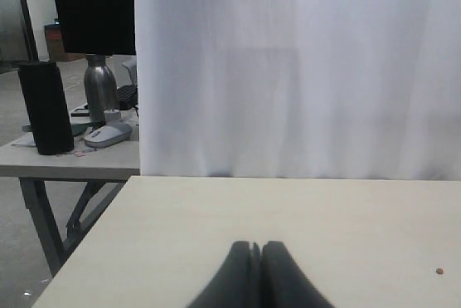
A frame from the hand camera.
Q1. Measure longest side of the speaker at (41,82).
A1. 0.188 metres

